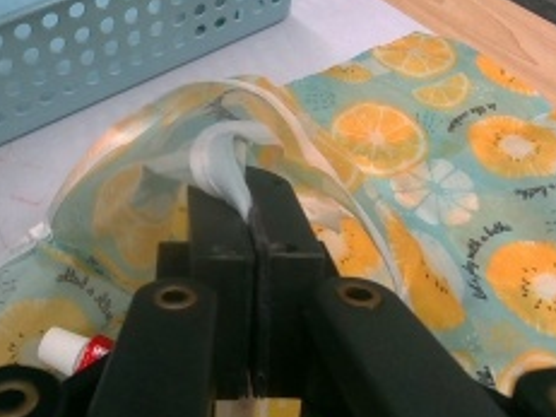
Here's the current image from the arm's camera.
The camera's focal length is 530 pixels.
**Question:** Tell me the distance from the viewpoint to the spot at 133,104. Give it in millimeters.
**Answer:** Roughly 309 mm.

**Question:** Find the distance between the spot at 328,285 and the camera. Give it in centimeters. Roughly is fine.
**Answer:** Roughly 8 cm.

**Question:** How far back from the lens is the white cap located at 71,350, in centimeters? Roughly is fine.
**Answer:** Roughly 18 cm.

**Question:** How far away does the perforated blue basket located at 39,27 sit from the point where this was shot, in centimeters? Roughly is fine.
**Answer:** Roughly 24 cm.

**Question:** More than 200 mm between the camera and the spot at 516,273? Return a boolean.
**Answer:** True

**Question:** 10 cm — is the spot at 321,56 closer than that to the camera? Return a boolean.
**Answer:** False

